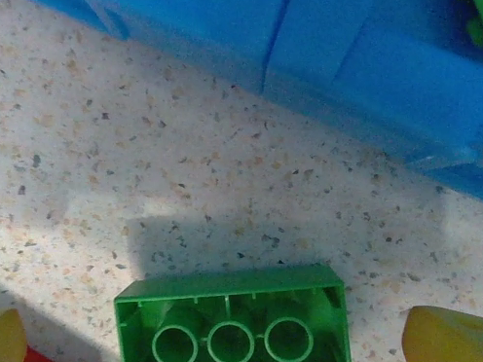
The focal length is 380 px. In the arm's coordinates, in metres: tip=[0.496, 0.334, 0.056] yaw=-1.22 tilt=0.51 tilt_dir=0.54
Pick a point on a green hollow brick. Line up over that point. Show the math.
Green hollow brick: at (245, 335)
Going straight down, the gripper lands at: (217, 310)
Error right in the picture ~ 0.007 m
Error up in the picture ~ -0.009 m
Picture right, in the arm's axes = (cos(yaw), sin(yaw)) = (cos(-1.22), sin(-1.22)) = (0.344, -0.939)
Picture up, in the arm's axes = (-sin(yaw), cos(yaw)) = (0.939, 0.344)
Move = error right * picture right + error up * picture up = 0.007 * (0.344, -0.939) + (-0.009) * (0.939, 0.344) = (-0.006, -0.010) m
Target = tip + move = (0.496, 0.334) + (-0.006, -0.010) = (0.490, 0.324) m
Length of the move = sqrt((-0.006)**2 + (-0.010)**2) = 0.012 m
Lined up to begin with (within 0.02 m)? 0.012 < 0.02, so yes
